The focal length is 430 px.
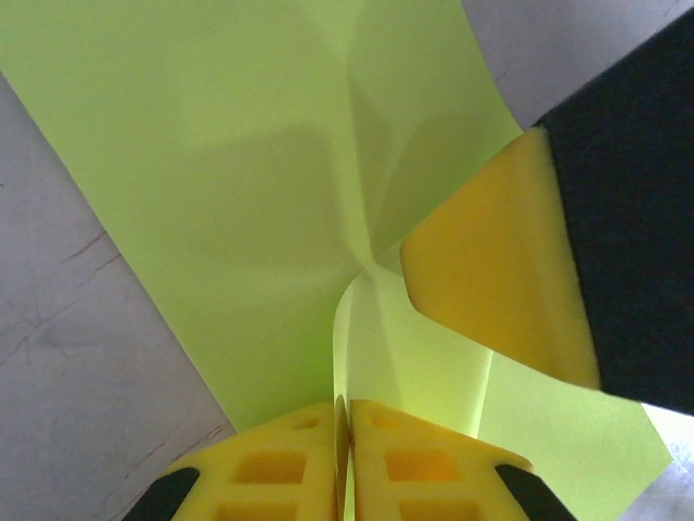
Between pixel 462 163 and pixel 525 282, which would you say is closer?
pixel 525 282

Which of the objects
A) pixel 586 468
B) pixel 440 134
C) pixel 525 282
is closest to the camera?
pixel 525 282

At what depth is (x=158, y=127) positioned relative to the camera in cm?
7.9

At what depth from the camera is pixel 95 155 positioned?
7.5 centimetres

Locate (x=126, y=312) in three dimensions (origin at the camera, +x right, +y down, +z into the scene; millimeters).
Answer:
(-39, 9, 78)

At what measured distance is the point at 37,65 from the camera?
0.072 m

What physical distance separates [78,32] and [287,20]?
3.9cm

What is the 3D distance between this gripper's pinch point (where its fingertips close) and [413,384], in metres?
0.019

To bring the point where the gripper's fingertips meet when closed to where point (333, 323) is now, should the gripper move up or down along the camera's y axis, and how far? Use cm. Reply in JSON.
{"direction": "up", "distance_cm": 2.2}

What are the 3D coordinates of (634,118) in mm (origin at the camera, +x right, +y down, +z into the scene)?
(33, -16, 48)

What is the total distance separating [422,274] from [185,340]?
4.7 cm

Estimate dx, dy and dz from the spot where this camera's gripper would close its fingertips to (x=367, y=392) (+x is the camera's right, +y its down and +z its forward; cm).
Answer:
(0.5, -0.6, 0.3)

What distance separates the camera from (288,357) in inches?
3.52

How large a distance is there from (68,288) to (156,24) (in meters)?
0.051

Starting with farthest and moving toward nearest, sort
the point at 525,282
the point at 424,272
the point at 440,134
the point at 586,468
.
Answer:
the point at 586,468 → the point at 440,134 → the point at 424,272 → the point at 525,282

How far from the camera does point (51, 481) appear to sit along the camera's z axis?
0.242 ft

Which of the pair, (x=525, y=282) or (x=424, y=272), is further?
(x=424, y=272)

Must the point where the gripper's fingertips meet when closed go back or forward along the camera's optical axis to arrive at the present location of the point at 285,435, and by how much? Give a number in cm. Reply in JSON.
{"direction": "back", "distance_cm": 2.0}

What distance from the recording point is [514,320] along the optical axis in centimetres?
6.1

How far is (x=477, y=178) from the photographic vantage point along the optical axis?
0.062m

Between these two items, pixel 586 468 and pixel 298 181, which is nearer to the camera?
pixel 298 181

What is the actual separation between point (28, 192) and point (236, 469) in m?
0.058

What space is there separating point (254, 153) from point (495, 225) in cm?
4.9

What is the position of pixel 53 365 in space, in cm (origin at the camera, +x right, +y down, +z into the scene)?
(-5.0, 1.8, 7.4)

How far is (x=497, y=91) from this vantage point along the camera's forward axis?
10.8 centimetres

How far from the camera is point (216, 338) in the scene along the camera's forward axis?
0.084 m

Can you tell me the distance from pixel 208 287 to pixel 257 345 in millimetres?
15
